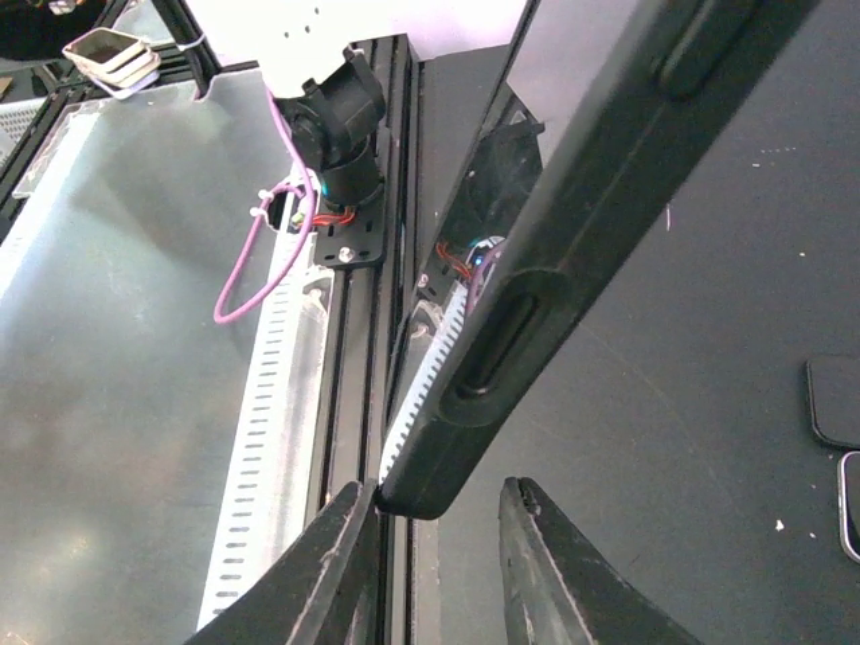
What's the distance from the claw tips to the phone at pixel x=849, y=464 in mm? Reply in plain English.
371 millimetres in a straight line.
